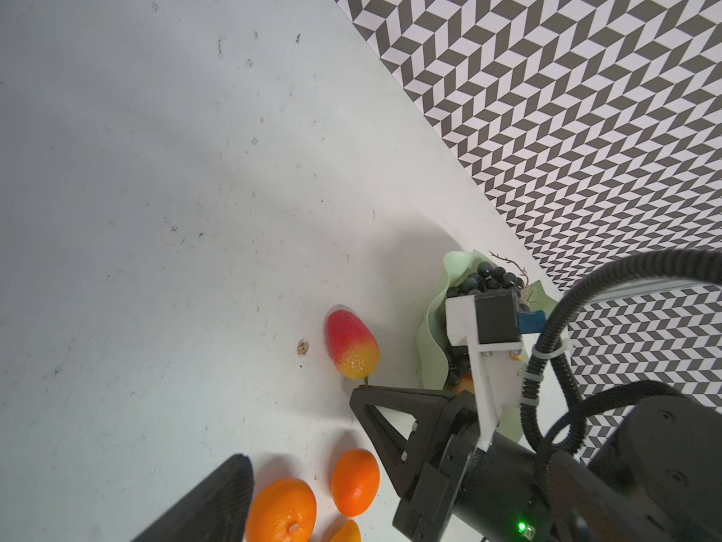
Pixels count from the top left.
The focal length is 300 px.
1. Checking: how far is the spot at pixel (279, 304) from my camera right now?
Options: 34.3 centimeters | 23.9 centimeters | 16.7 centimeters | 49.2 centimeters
23.9 centimeters
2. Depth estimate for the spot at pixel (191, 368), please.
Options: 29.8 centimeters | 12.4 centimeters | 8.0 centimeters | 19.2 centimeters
19.2 centimeters
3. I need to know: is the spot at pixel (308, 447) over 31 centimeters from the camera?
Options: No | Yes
No
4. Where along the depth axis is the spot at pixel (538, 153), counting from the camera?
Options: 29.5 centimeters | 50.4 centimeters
50.4 centimeters
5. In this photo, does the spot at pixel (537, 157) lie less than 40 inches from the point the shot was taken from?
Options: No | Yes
Yes
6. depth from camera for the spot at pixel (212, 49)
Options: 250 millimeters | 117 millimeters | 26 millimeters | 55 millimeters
250 millimeters
